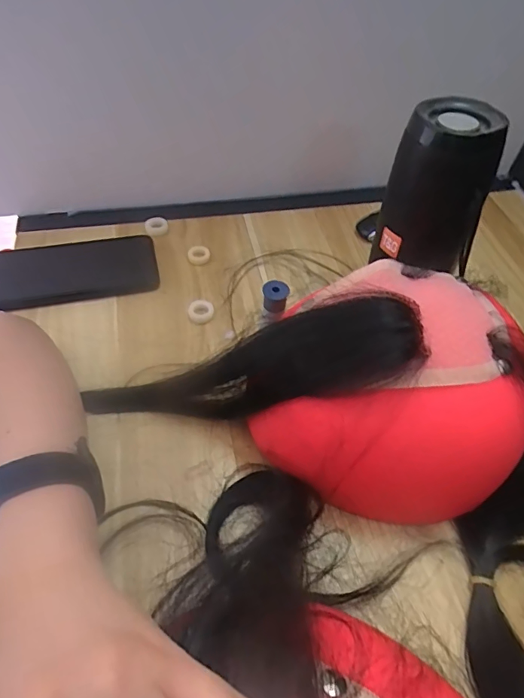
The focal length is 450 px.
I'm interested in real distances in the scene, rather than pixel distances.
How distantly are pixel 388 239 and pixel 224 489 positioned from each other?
22.6cm

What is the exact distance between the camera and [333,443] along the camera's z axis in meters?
0.26

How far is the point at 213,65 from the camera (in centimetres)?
30.1

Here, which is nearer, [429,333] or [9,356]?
[429,333]

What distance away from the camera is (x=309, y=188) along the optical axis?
53.7 cm

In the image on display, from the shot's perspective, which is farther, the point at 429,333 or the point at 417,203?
the point at 417,203

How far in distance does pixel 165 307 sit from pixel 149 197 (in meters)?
0.19

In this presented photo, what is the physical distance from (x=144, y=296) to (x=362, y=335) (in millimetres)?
247

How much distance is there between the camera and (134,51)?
0.827 feet

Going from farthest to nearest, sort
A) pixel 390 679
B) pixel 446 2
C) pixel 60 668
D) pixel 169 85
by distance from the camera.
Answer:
pixel 446 2 > pixel 169 85 > pixel 390 679 > pixel 60 668

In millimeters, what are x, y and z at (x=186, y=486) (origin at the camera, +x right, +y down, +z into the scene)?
(-53, 97, 315)

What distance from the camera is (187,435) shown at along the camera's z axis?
1.112ft

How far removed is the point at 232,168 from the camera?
500 millimetres

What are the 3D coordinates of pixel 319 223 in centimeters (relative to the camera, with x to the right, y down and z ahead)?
(6.5, -14.2, 50.7)

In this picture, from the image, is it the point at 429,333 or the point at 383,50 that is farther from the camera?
the point at 383,50

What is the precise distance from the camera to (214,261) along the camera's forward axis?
46.1 centimetres

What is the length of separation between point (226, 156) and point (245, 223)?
0.07 meters

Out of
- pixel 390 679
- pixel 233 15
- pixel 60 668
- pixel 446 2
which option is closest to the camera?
pixel 60 668

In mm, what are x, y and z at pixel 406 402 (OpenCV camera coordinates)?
(78, 29, 241)

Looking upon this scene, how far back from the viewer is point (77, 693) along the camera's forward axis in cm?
12.9

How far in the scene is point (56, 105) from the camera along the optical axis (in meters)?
0.35

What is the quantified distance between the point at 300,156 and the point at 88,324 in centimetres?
28.1

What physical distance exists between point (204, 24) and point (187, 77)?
0.08 metres
